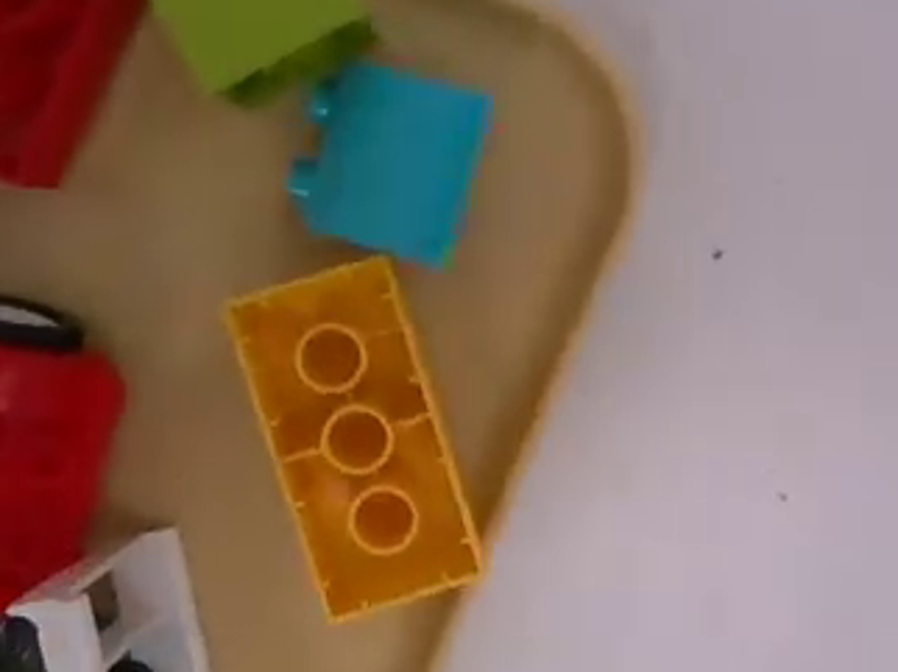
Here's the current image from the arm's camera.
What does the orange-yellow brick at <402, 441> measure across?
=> 33 millimetres
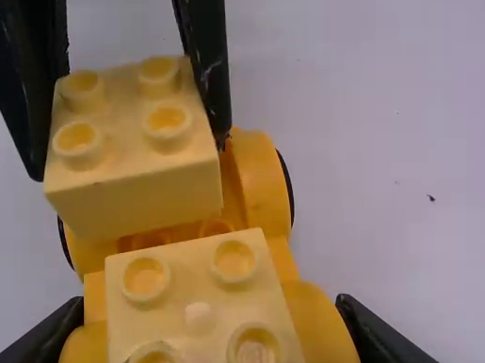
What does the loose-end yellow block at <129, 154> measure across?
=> 31 millimetres
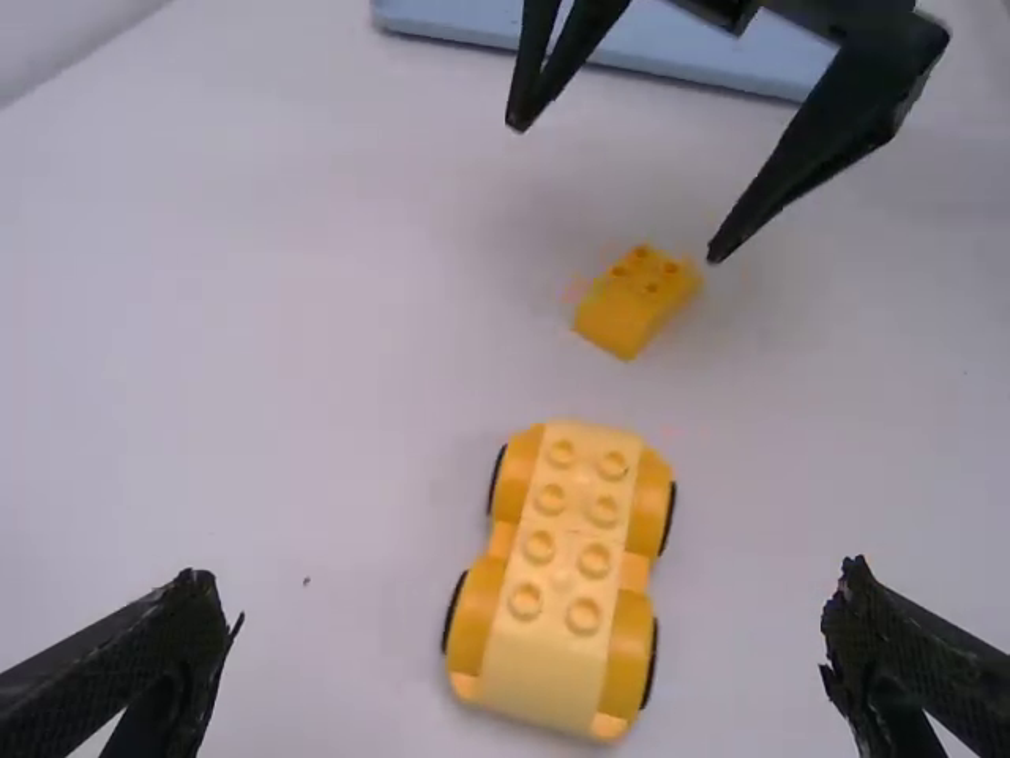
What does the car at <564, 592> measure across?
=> 53 millimetres
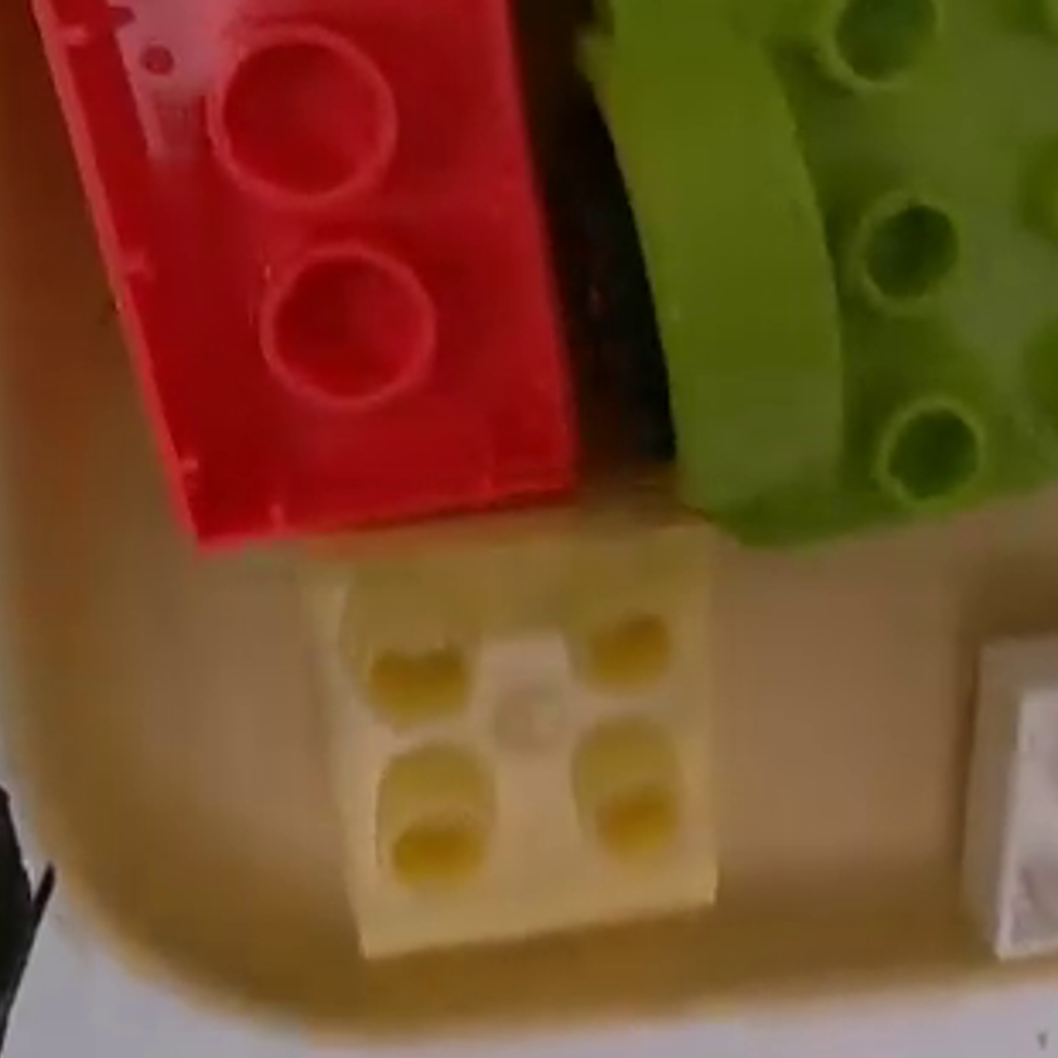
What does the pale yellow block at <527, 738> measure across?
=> 32 millimetres
